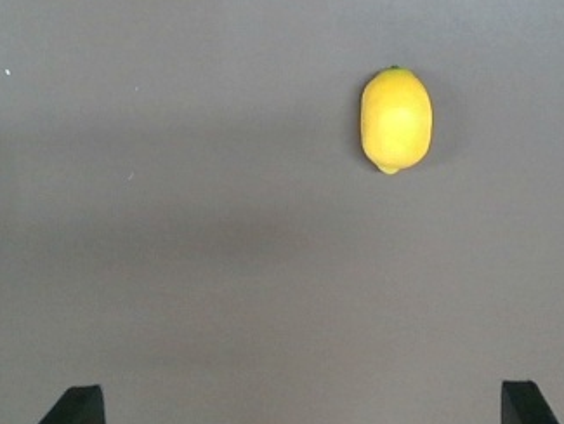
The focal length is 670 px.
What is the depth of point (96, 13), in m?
0.594
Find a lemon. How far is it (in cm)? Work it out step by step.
Position in the image: (396, 112)
Edges: (396, 66), (396, 171)
Apparent span = 171 - 66 = 105 px
Real span: about 8.7 cm
Distance from the camera = focal length * real span / apparent span = 670 * 8.7 / 105 = 55.5 cm
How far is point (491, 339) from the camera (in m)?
0.645
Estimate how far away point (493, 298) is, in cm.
63.8
